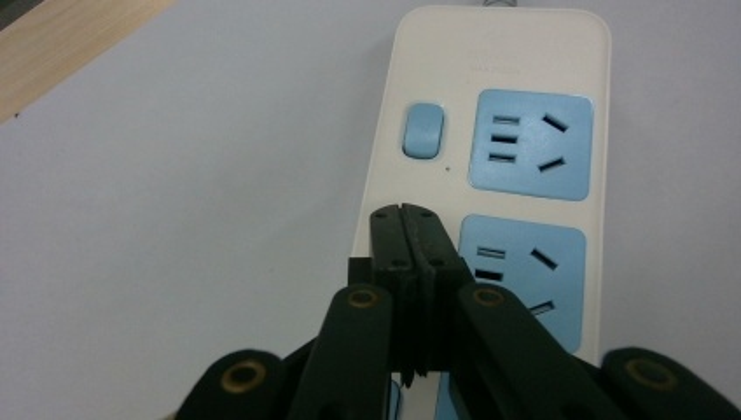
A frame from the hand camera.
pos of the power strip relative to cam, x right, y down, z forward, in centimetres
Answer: (3.7, -2.0, 11.7)
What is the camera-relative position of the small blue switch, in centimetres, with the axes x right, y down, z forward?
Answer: (1.7, -2.4, 12.1)
